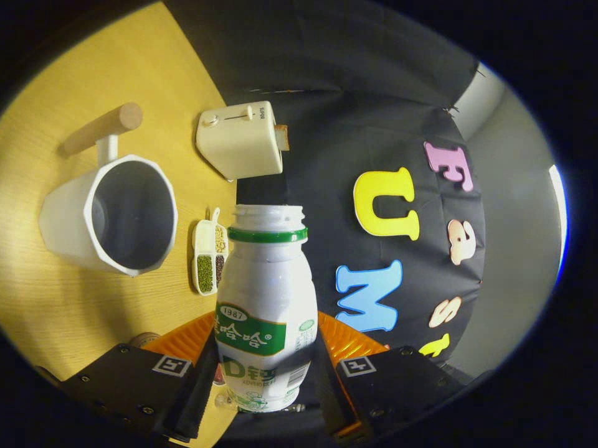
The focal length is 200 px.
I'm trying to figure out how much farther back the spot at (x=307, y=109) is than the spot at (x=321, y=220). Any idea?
133 mm
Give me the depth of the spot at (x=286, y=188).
792 mm
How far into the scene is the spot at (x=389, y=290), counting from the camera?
736 mm
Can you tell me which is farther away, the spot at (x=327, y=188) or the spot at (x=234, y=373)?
the spot at (x=327, y=188)
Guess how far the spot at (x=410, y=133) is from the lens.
926 mm
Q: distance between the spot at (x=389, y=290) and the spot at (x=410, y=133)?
946 mm
